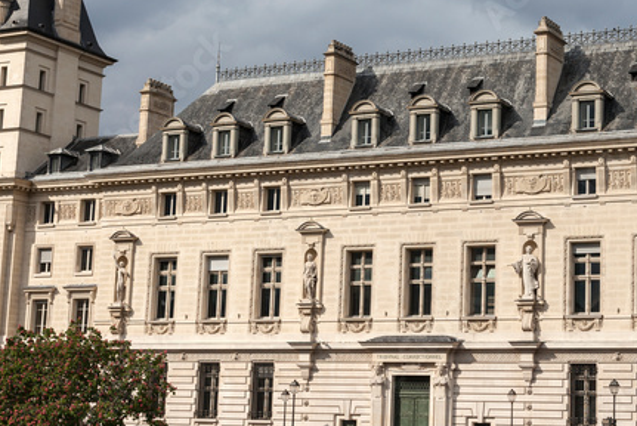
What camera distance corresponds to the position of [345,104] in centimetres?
5220

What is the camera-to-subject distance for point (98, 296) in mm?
53621

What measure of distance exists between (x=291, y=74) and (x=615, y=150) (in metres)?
17.1

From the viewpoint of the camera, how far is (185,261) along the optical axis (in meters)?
51.9

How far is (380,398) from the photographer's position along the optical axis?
46384 mm

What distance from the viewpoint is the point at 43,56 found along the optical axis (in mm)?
59475

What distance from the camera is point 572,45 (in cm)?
4942

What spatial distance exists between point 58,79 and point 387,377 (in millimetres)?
23251

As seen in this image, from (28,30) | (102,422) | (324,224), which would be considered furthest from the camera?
(28,30)

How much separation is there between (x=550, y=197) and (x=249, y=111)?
1564 cm

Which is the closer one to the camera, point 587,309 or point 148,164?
point 587,309

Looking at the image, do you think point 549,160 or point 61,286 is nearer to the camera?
point 549,160

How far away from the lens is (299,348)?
48.3m

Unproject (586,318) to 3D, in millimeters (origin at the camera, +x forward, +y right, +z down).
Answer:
(43537, 9340, 3715)

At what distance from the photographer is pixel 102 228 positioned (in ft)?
179

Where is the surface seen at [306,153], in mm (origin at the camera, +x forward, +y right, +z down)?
(50519, -448, -2385)

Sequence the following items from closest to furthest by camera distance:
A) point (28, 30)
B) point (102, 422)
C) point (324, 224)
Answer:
point (102, 422)
point (324, 224)
point (28, 30)

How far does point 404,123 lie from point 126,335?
1414 cm

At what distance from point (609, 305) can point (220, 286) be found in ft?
52.4

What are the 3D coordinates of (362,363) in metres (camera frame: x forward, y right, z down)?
(47.09, 1.66, 5.56)

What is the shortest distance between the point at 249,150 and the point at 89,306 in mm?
9327

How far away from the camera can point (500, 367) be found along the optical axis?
147 feet
